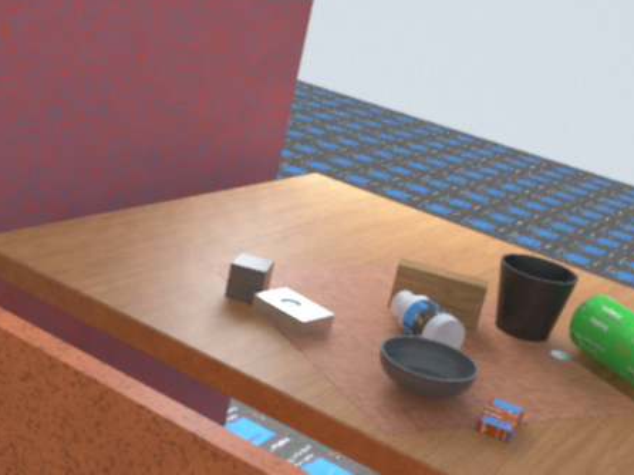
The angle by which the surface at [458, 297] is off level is 90°.
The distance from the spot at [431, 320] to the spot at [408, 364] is 7cm.
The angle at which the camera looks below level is 17°.
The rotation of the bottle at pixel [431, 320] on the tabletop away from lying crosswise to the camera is 62°.
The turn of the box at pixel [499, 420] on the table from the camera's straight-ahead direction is 19°.
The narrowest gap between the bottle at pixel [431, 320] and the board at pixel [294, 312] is 8cm.
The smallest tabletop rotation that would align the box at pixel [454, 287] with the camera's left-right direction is 10°.
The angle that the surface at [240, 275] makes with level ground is 89°.
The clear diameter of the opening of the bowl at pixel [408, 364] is 9cm.
